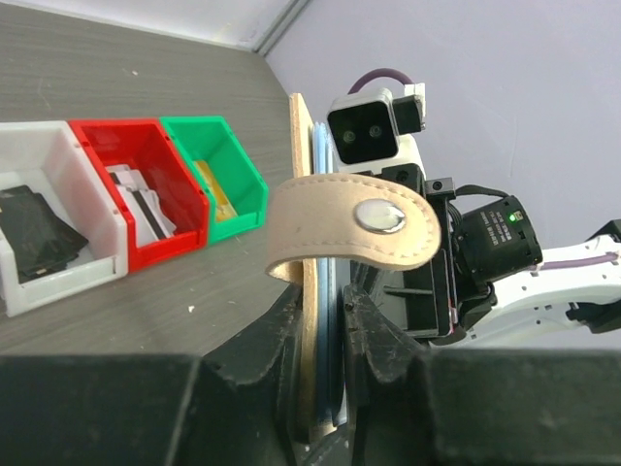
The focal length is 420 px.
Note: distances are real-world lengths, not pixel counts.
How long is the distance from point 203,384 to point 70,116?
0.655m

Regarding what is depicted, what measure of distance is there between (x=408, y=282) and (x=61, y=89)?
59.0cm

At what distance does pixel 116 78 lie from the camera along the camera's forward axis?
679 mm

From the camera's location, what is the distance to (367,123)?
0.887 feet

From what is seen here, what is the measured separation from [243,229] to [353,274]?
0.463 m

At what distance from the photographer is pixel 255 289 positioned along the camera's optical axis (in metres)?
0.641

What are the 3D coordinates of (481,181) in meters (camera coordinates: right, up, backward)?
(0.343, 0.104, -0.820)

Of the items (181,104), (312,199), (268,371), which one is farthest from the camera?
(181,104)

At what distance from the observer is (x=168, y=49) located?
80.7 cm

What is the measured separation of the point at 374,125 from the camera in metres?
0.270

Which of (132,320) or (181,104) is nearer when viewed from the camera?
(132,320)

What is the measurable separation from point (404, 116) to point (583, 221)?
0.634 meters

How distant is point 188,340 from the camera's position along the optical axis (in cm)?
53.0

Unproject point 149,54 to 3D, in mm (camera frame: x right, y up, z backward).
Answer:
(-286, 318, -761)

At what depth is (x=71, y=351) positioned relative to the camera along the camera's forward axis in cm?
44.0

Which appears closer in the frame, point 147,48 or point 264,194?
point 264,194

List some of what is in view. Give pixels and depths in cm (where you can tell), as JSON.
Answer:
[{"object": "black card", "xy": [32, 228], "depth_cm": 46.6}, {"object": "tan cover", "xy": [302, 175]}, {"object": "snap strap", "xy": [357, 228], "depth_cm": 11.3}]

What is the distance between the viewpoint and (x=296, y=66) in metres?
1.017
